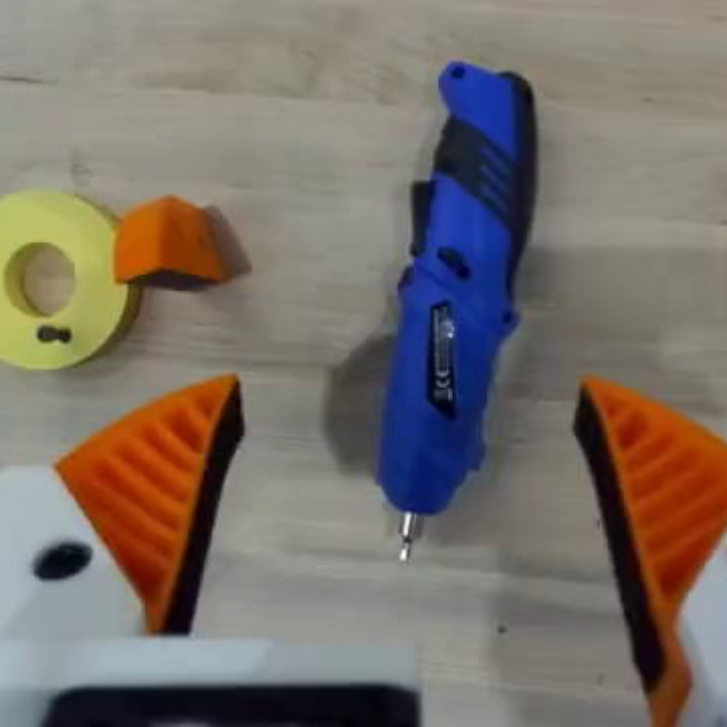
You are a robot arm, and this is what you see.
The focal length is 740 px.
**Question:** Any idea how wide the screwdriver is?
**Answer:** 0.054 metres

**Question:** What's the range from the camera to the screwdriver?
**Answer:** 0.324 metres

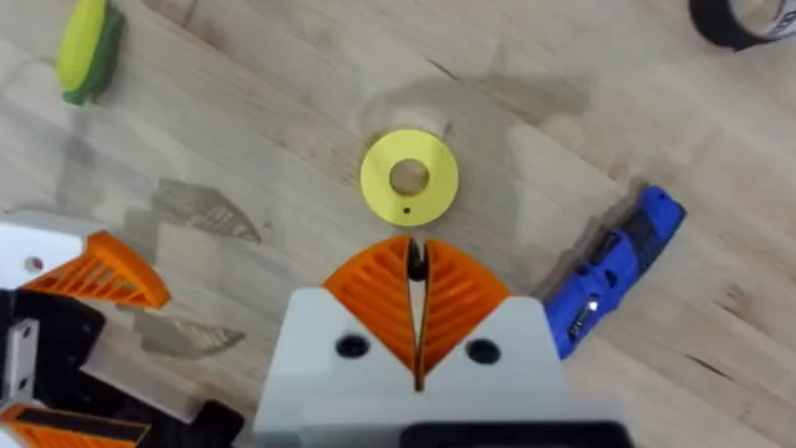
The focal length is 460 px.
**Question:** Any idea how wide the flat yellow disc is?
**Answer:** 0.087 metres

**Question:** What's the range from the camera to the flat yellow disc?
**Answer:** 0.425 metres

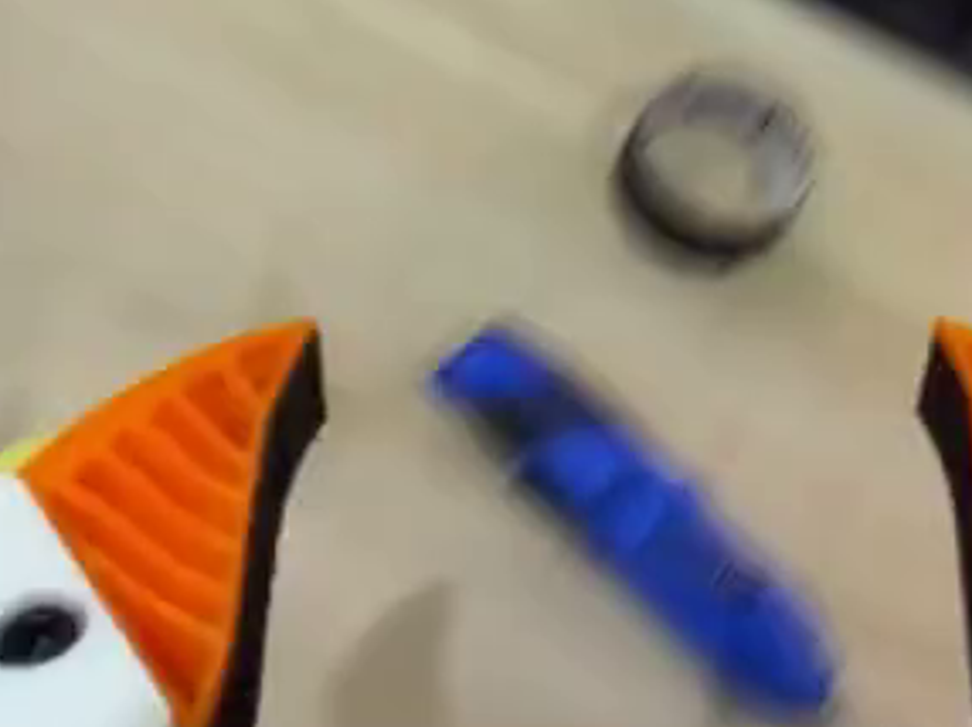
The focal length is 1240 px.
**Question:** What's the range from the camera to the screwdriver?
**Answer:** 0.500 metres

